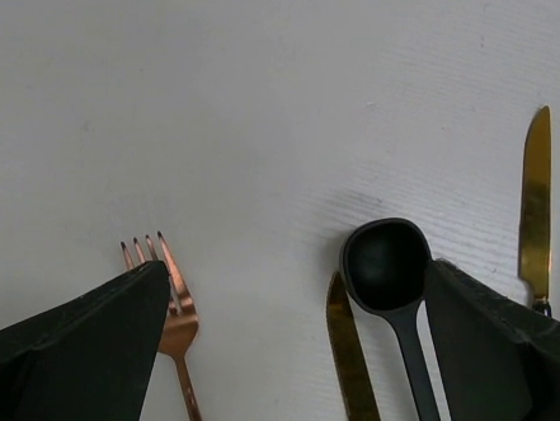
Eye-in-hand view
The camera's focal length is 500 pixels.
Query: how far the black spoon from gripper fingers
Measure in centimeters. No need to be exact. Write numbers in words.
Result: eleven centimetres
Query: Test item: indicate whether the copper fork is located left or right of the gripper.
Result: left
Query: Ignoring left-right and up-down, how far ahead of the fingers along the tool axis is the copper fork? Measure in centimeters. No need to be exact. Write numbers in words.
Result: three centimetres
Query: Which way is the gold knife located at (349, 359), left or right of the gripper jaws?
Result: right
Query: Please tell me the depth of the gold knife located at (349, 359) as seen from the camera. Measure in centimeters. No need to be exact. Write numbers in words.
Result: twenty-six centimetres
